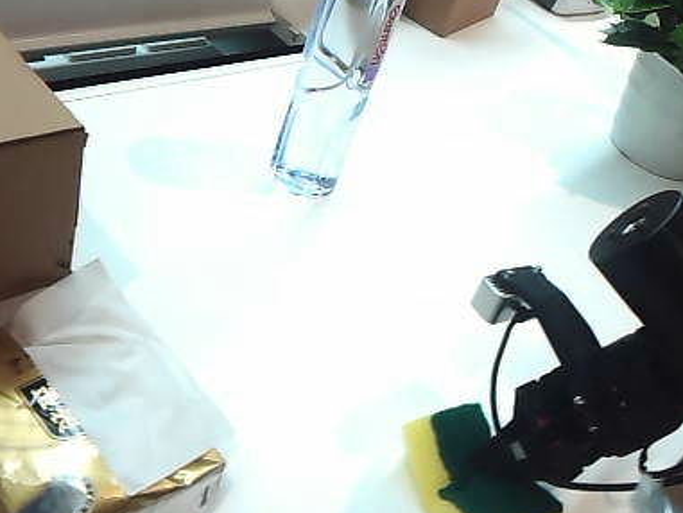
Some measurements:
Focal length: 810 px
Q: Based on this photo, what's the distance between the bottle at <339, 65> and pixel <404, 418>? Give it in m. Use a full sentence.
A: Going straight from the bottle at <339, 65> to pixel <404, 418> covers 0.270 meters.
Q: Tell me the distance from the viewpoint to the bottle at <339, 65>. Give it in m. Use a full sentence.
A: From the viewpoint of this photo, the bottle at <339, 65> is 0.626 meters away.
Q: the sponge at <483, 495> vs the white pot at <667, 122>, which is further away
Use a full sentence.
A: Between the sponge at <483, 495> and the white pot at <667, 122>, the object deeper in the scene is the white pot.
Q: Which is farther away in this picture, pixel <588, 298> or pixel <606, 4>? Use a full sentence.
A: Depth comparison of pixel <588, 298> and pixel <606, 4>: the farther is pixel <606, 4>.
